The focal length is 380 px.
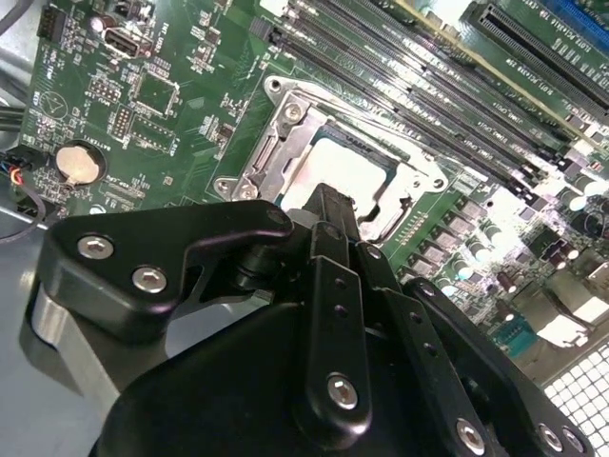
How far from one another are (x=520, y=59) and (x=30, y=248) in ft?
0.811

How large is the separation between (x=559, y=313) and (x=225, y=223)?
0.196 metres

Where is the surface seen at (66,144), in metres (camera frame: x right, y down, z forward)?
(-0.115, -0.040, 0.180)

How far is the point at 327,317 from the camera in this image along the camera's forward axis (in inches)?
3.10

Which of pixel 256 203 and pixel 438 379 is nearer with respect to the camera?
pixel 438 379

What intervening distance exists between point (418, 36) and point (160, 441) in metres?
0.169

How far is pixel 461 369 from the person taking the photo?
0.100 m

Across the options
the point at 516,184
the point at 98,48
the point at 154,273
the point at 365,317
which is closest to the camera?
the point at 154,273

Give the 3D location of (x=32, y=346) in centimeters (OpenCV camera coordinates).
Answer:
(-5.5, 2.4, 7.6)

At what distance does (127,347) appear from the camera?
0.068 m

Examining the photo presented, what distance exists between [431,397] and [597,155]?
0.184 metres

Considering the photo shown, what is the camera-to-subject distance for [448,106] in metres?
0.174

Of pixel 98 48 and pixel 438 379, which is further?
pixel 98 48

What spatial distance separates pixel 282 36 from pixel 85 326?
13.1 cm

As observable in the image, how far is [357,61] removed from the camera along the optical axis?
6.43 inches

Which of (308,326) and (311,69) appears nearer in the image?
(308,326)

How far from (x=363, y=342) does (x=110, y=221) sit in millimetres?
58

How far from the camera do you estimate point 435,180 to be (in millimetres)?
195

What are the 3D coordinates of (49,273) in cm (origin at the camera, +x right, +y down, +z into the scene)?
(-4.5, 0.8, 6.7)

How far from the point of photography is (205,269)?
3.70 inches

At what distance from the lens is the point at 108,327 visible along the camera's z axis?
0.068 meters

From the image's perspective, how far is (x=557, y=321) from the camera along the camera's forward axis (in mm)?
203

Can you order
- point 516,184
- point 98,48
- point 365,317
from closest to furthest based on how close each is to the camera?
1. point 365,317
2. point 98,48
3. point 516,184
